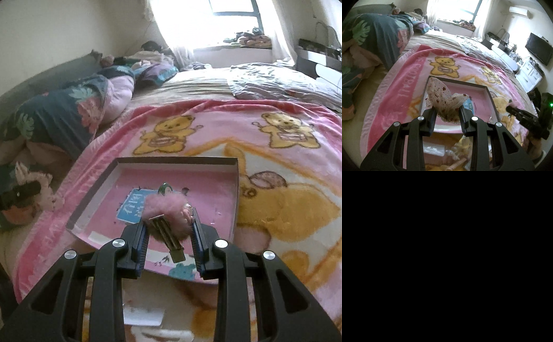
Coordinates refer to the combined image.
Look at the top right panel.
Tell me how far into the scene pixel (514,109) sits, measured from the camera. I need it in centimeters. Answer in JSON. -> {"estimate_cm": 16.1}
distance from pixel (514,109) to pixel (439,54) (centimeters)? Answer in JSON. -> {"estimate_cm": 56.0}
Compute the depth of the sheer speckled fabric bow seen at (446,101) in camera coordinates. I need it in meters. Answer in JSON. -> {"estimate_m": 0.108}
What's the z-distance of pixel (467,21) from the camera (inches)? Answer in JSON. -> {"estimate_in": 81.5}
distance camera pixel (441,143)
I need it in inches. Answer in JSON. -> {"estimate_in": 7.7}
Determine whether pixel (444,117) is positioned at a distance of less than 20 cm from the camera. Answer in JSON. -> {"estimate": true}
